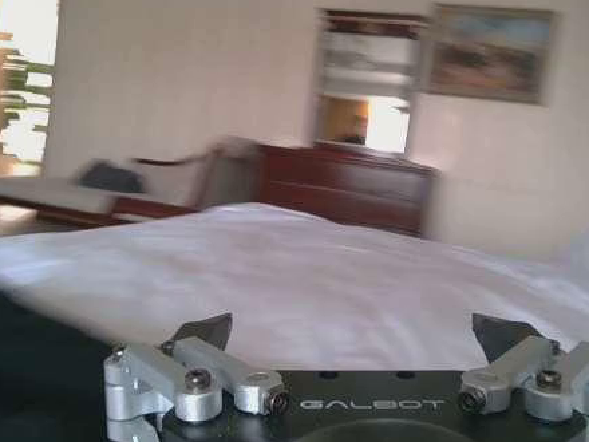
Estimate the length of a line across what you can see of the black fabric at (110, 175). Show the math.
Actual size ≈ 41.2 cm
Edge pixels: (83, 171), (142, 181)
Size in pixels = sqrt((142 - 83)^2 + (181 - 171)^2) = 60 px
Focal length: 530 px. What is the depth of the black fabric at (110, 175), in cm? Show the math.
Depth = focal length * actual size / size in pixels = 530 * 41.2 / 60 = 363.9 cm
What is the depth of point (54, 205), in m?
3.455
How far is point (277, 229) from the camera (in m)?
1.338
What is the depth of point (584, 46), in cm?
334.0
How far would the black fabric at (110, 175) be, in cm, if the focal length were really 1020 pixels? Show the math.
Depth = focal length * actual size / size in pixels = 1020 * 41.2 / 60 = 700.4 cm
